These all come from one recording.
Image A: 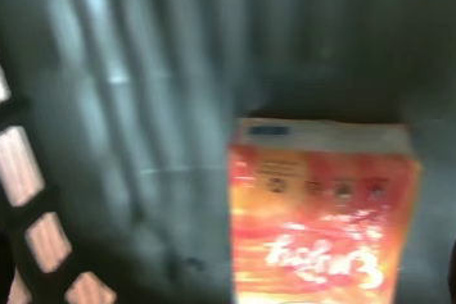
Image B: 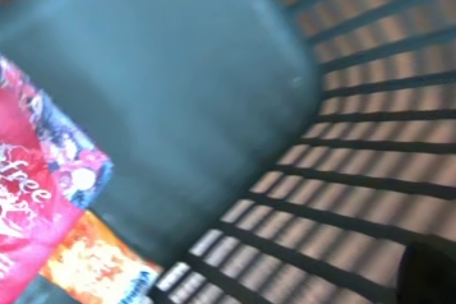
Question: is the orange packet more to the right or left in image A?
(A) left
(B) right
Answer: B

